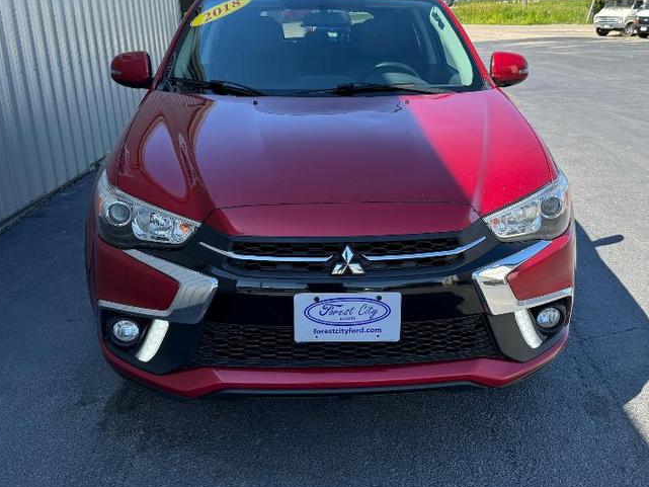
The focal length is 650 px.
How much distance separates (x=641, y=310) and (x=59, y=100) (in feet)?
16.0

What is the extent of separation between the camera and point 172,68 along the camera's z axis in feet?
11.0

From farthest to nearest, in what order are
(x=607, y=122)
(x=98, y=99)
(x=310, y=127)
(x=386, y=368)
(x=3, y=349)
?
(x=607, y=122) → (x=98, y=99) → (x=3, y=349) → (x=310, y=127) → (x=386, y=368)

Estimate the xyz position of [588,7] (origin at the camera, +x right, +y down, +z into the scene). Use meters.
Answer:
(17.04, -15.21, 40.28)

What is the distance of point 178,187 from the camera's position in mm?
2212

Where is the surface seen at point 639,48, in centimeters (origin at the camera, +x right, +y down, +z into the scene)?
(1109, -688, 2197)

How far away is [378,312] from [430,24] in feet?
7.20

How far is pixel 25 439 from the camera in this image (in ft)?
8.21

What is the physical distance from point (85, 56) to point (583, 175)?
4.88m

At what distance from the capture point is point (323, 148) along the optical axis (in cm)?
237

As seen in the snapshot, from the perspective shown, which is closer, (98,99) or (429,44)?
(429,44)

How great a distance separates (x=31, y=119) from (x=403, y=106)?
3.58 metres

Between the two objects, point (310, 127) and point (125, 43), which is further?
point (125, 43)

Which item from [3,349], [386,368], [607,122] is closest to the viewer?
[386,368]

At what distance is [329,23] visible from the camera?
11.3ft

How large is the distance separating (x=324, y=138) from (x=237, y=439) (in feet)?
3.85

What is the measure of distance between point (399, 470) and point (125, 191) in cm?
136

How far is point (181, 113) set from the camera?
2.76 meters

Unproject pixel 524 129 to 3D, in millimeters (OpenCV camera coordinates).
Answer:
(833, -475, 2630)

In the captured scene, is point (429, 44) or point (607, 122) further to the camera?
point (607, 122)

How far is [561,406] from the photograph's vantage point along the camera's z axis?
258cm

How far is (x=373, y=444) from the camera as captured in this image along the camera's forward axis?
241 centimetres

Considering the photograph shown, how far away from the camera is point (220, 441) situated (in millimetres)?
2450
